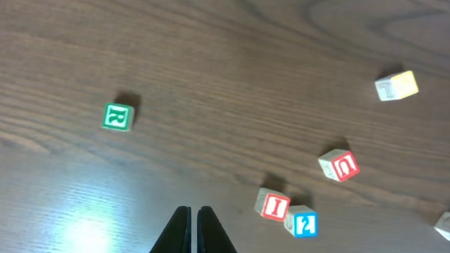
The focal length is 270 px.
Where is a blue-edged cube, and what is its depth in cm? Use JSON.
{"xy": [300, 223], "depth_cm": 32.8}
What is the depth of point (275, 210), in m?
0.33
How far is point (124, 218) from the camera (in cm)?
34.3
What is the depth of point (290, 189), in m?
0.36
